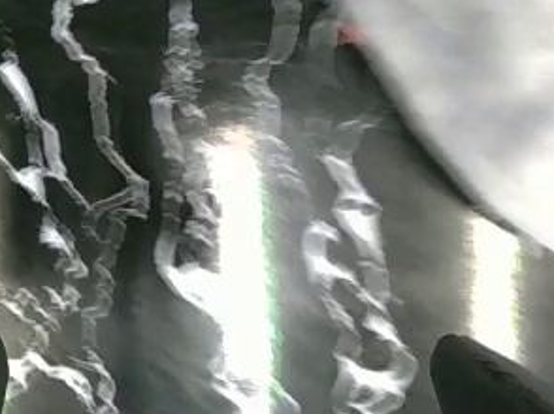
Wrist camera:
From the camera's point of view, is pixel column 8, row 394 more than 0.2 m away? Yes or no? yes
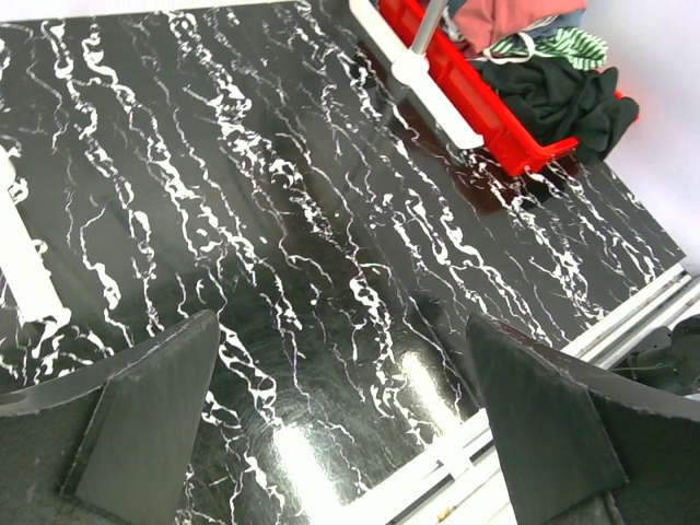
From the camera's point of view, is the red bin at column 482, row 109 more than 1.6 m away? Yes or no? no
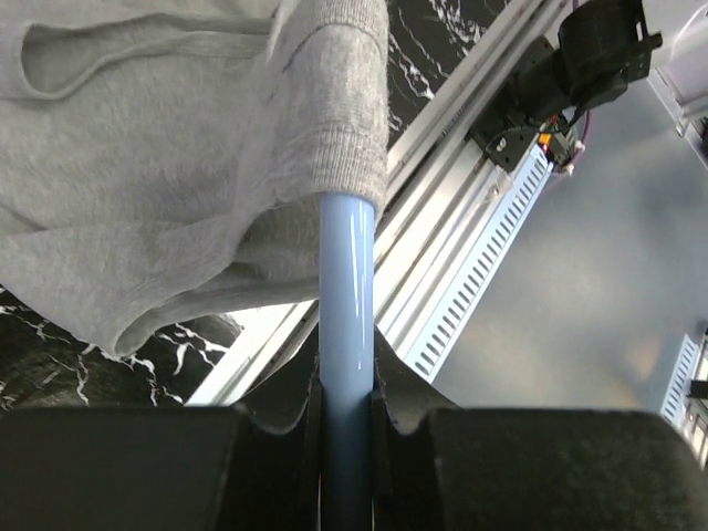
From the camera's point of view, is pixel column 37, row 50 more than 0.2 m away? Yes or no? yes
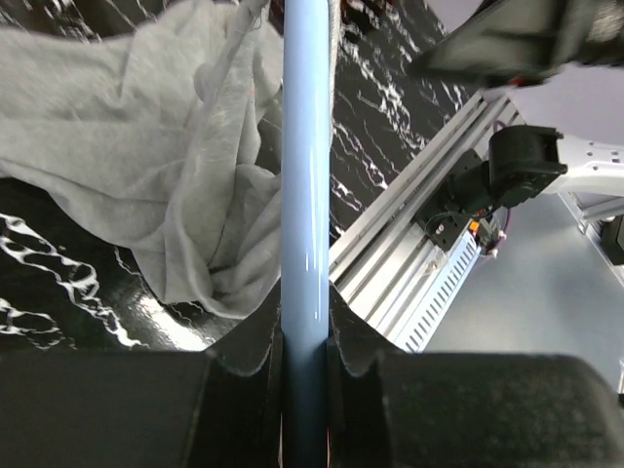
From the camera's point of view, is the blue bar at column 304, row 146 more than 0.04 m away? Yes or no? yes
